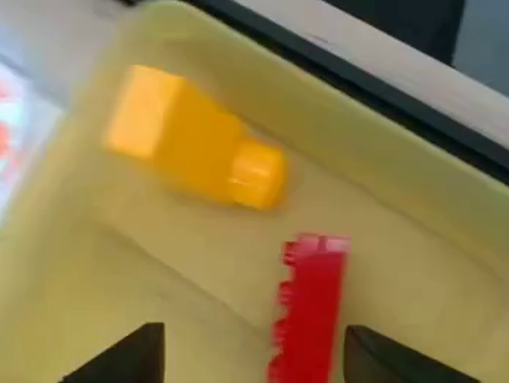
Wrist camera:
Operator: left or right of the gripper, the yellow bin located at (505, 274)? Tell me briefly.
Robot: The yellow bin? right.
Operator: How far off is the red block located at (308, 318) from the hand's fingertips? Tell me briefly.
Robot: Distance is 7.3cm.
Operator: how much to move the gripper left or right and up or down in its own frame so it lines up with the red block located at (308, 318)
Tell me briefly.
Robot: Move 2.5cm right and 2.6cm down.
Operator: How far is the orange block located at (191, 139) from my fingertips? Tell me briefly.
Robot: 9.1cm away.
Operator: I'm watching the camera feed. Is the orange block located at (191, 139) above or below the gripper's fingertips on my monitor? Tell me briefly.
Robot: The orange block located at (191, 139) appears above the gripper's fingertips in the camera image.
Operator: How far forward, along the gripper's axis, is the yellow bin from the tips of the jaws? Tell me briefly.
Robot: 7.9cm along the approach axis.
